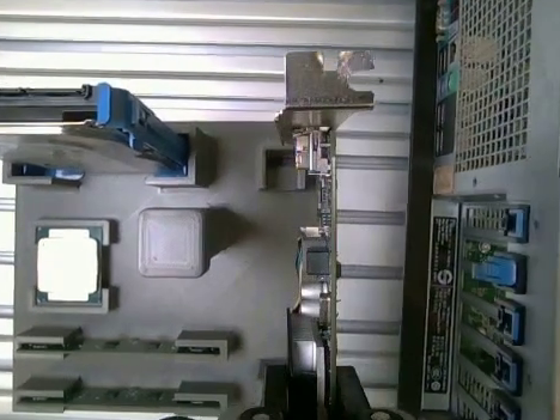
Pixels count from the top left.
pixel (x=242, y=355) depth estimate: 12.9 in
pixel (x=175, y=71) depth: 13.2 in
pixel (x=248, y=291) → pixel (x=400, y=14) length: 8.7 in
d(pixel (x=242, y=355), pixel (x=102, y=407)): 3.9 in
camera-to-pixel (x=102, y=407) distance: 12.5 in
